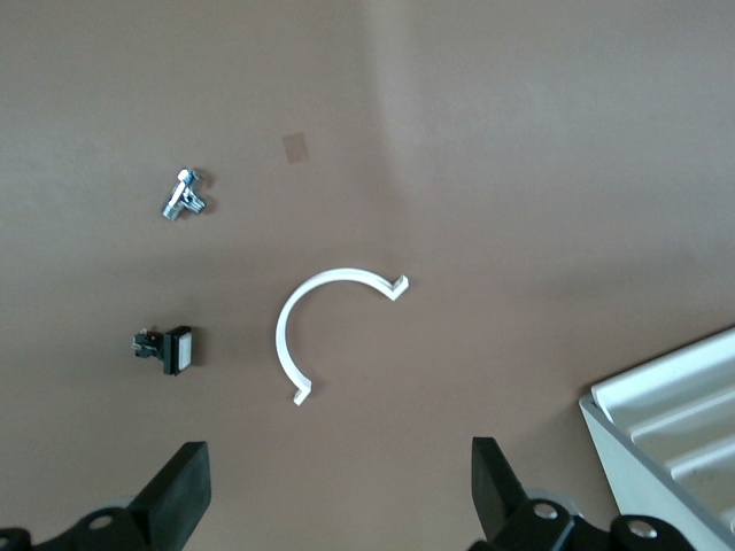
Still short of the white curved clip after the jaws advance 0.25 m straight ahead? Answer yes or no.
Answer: yes
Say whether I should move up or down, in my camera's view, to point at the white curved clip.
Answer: up
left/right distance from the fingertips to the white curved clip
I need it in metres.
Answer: left 0.022 m
